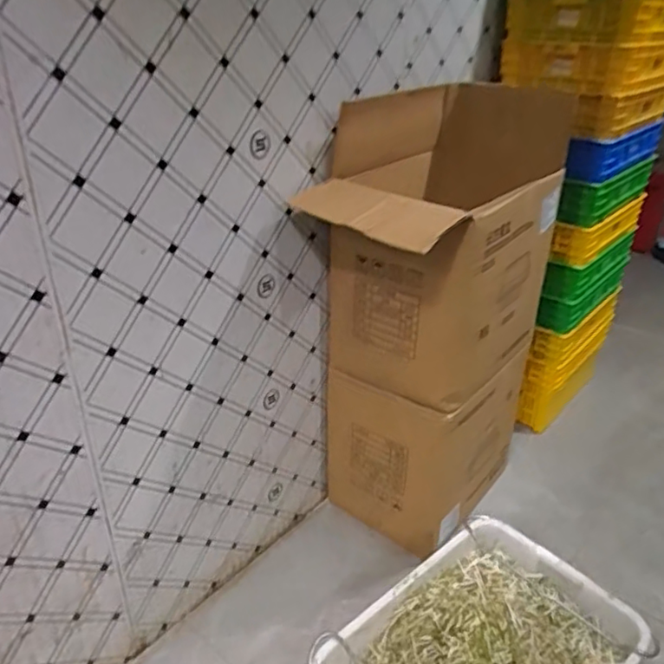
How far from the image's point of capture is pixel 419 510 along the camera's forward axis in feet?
5.43

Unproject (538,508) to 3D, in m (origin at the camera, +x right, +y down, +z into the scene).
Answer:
(0.697, 0.594, 1.991)

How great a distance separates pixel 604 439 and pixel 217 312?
64.57 inches

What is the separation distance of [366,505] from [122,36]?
1.36m

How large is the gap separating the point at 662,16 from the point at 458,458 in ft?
4.58

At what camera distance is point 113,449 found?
3.980ft

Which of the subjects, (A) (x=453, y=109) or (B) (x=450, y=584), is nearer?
(B) (x=450, y=584)

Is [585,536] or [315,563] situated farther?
[585,536]

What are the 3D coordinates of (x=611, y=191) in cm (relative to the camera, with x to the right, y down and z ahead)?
(89.1, -44.9, 188.3)

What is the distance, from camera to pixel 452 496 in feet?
5.40

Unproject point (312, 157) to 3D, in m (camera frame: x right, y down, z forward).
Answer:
(-0.046, -0.412, 1.395)

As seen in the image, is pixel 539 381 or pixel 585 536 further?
pixel 539 381

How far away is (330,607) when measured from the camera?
5.165 feet

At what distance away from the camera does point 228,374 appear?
140.9 centimetres

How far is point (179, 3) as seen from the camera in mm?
1023

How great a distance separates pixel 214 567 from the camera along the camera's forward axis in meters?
1.60

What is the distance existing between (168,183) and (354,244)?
0.49 m

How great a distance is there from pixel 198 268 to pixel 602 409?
183.7 cm

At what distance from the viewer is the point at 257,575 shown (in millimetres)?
1688

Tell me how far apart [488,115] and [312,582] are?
1384mm

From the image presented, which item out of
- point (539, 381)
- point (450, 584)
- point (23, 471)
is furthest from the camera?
point (539, 381)

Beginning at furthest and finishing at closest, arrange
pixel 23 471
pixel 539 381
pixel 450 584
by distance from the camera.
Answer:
pixel 539 381 → pixel 450 584 → pixel 23 471

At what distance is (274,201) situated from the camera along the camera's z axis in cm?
133.6
